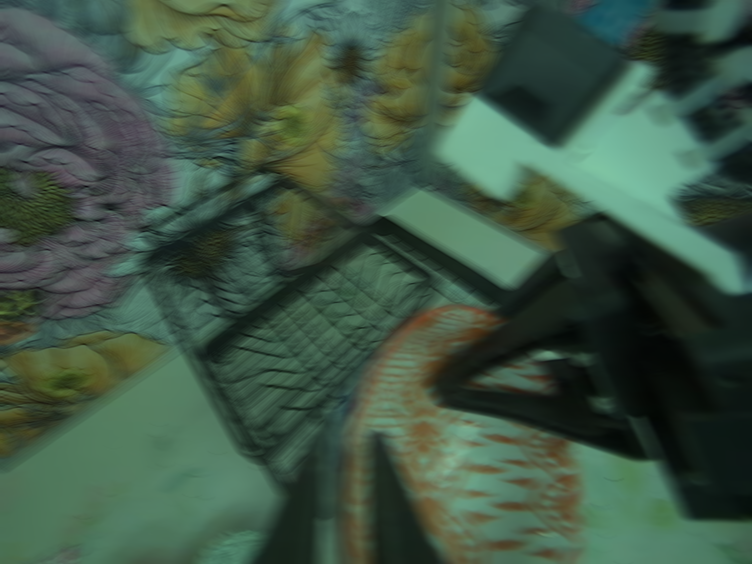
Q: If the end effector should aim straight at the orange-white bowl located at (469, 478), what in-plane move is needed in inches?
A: right by 2.4, down by 2.6
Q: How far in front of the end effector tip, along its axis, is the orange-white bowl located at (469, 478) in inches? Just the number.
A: 1.3
